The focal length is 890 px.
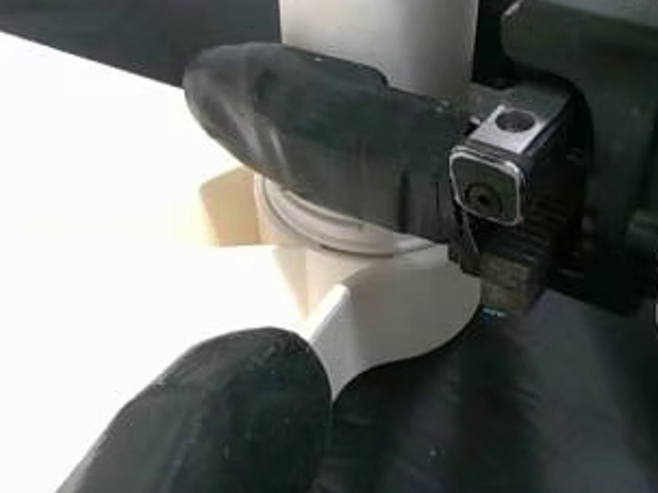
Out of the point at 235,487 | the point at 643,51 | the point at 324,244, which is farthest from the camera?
the point at 324,244

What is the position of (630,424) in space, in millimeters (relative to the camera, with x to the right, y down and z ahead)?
(66, 39, 184)

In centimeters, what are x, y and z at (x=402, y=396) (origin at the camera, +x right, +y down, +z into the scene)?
(1.6, 3.3, 19.3)

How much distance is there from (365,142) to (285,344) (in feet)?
0.17

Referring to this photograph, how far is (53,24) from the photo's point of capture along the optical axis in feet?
0.86

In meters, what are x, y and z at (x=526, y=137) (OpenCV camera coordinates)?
(0.027, -0.015, 0.117)

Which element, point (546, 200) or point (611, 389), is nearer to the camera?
point (546, 200)

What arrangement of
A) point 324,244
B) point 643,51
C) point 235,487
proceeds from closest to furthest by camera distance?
point 235,487 → point 643,51 → point 324,244

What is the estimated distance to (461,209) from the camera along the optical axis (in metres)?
0.13

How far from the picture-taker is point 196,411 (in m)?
0.07

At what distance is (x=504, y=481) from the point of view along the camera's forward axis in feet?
0.58

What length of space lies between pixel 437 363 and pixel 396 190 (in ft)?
0.23

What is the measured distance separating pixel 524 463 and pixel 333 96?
0.288ft

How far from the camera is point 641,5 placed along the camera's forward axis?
11.7 centimetres

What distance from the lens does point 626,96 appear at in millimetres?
116

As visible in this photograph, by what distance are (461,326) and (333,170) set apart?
0.207 feet

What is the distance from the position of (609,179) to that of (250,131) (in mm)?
62

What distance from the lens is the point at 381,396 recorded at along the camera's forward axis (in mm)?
193

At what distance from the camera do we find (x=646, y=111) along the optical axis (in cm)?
11.5

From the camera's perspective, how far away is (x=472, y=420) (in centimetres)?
18.7

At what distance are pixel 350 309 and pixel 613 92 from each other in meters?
0.07

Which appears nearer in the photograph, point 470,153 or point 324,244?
point 470,153
